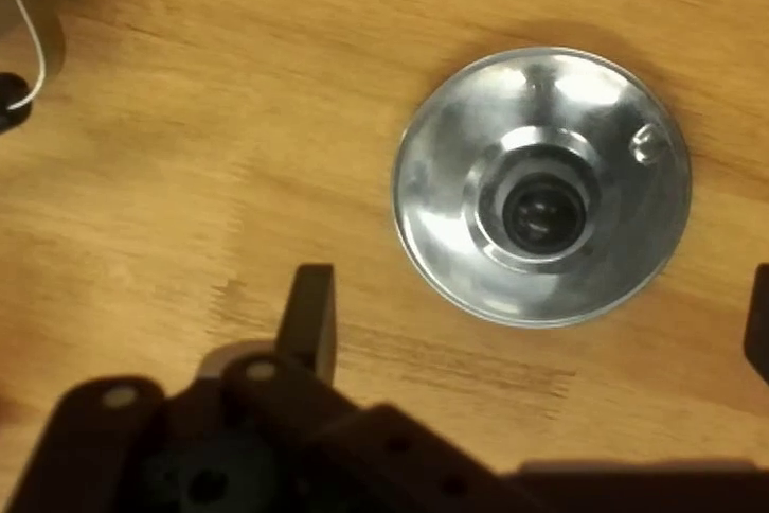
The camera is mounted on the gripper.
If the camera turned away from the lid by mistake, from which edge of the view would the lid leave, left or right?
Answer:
right
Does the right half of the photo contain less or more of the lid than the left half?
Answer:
more
